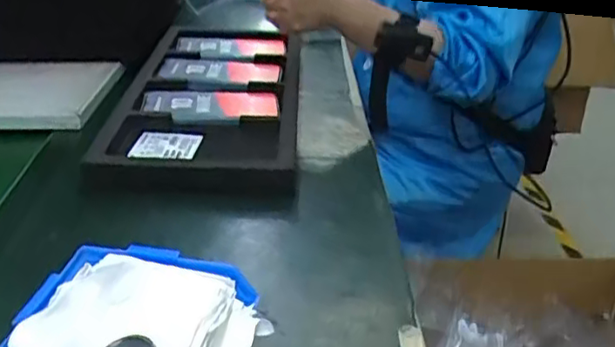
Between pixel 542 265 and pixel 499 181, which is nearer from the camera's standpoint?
pixel 542 265

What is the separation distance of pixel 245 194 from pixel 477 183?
530 millimetres

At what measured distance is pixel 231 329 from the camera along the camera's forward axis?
1.414 ft

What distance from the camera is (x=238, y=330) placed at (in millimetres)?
425

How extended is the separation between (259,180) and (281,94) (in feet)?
0.840

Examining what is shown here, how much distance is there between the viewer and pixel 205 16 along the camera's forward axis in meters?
1.499

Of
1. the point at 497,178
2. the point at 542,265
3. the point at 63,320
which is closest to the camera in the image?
the point at 63,320

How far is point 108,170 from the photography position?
25.91 inches

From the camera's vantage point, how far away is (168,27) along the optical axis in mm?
1044

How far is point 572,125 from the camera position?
1399mm

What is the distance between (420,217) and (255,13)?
0.575 metres

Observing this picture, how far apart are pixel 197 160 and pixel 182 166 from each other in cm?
2.6

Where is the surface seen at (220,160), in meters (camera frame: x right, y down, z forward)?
(-0.095, -0.014, 0.678)

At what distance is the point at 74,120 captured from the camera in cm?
79.9

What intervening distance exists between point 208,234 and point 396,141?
58.8 centimetres

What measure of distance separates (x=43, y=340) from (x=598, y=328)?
79.9cm

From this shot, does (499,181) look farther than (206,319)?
Yes

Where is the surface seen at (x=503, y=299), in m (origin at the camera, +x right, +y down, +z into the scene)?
(0.292, 0.188, 0.928)

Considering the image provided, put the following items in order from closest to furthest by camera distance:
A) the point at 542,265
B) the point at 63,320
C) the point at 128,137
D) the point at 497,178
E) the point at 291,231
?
the point at 63,320 → the point at 291,231 → the point at 128,137 → the point at 542,265 → the point at 497,178

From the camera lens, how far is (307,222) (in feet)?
2.016

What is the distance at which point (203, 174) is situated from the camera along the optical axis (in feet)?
2.147

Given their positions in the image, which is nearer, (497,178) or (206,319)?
(206,319)

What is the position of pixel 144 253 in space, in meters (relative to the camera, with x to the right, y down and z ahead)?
(-0.119, 0.058, 0.453)
